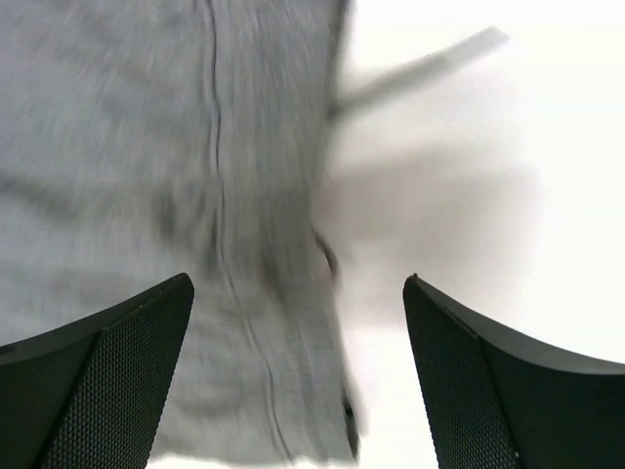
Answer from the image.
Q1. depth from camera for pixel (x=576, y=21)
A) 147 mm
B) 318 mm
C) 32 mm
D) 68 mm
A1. A

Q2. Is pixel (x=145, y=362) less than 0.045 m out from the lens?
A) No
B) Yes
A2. A

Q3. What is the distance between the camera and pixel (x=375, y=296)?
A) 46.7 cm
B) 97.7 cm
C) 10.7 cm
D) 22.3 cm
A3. D

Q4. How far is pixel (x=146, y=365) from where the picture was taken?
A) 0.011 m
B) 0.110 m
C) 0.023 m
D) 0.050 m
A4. B

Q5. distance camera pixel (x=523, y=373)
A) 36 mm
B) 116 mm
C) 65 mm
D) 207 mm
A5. C

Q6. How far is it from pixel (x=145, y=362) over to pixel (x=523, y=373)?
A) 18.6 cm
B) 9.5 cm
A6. B

